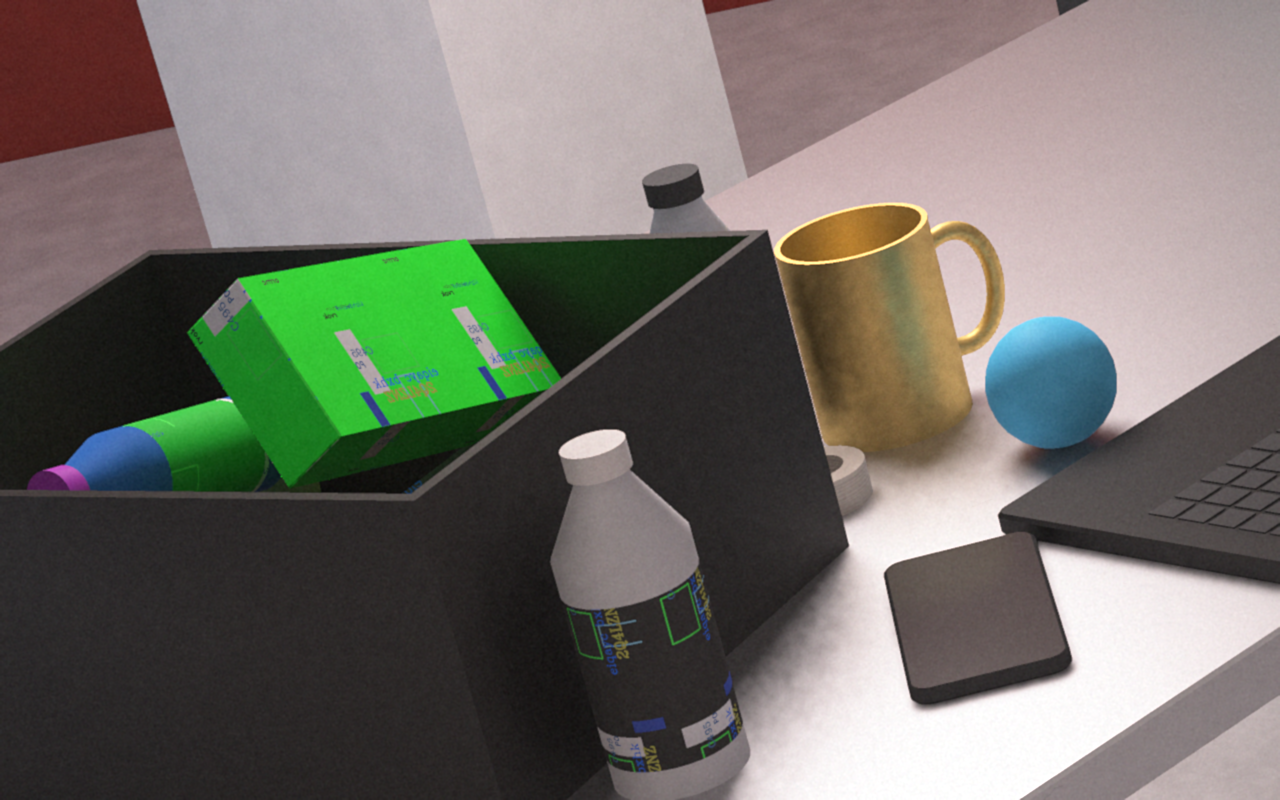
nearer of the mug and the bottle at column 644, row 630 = The bottle.
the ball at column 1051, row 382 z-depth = 2.2 m.
